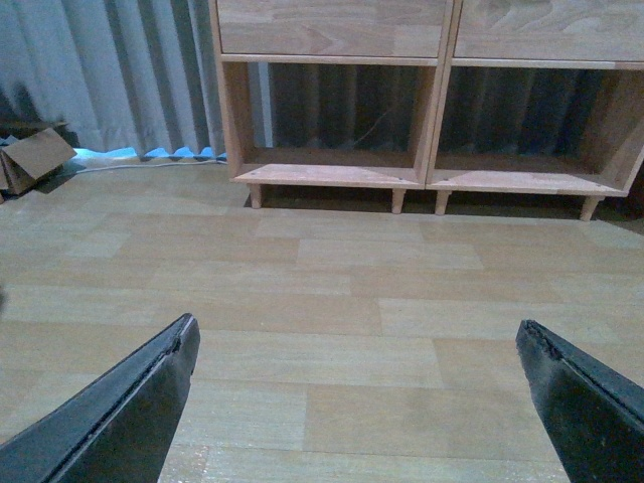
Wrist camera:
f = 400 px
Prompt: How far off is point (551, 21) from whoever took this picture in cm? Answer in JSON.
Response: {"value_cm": 96.4}

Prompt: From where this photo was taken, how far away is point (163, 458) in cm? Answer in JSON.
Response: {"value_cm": 8.6}

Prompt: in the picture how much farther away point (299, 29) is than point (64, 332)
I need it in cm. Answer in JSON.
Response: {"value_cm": 19.1}

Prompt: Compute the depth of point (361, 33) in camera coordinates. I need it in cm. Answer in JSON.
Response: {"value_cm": 100.2}

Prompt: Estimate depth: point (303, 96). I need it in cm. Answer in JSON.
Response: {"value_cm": 146.9}

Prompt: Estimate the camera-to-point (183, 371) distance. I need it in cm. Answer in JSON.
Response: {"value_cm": 9.1}

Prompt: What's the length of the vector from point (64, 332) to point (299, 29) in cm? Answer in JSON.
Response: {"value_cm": 88.4}

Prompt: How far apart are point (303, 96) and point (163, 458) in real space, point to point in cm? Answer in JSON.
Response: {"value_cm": 150.7}

